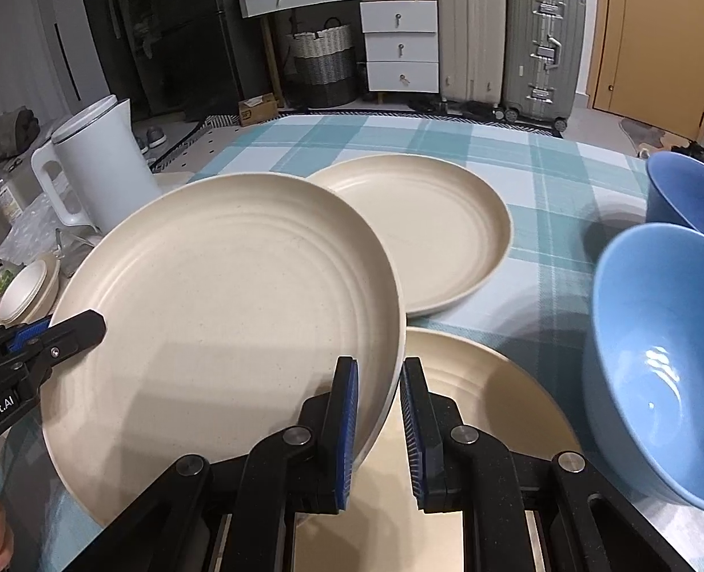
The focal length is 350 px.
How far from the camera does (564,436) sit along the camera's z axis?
15.2 cm

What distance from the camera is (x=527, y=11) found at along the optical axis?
42.35 inches

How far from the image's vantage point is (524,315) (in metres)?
0.24

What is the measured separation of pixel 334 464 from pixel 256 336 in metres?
0.10

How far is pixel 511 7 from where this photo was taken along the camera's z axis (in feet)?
3.64

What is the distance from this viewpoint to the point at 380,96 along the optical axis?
1.78 metres

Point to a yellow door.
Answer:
(663, 2)

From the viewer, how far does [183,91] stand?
1.97 meters

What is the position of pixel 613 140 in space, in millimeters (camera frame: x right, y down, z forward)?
(1411, -794, 1389)

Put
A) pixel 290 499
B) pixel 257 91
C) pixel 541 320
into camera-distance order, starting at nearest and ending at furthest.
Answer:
pixel 290 499
pixel 541 320
pixel 257 91

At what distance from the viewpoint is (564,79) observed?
1.26 metres

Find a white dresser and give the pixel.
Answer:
[394,30]

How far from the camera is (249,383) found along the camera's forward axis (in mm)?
149

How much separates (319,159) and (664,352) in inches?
16.51

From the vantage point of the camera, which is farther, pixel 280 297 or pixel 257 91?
pixel 257 91

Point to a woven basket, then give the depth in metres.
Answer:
(323,59), 1.634 metres

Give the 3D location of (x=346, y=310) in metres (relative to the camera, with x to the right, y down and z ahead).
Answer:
(-0.003, 0.012, 0.162)

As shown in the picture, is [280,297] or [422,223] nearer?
[280,297]

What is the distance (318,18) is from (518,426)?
2.19 meters

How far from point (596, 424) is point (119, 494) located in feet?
0.72
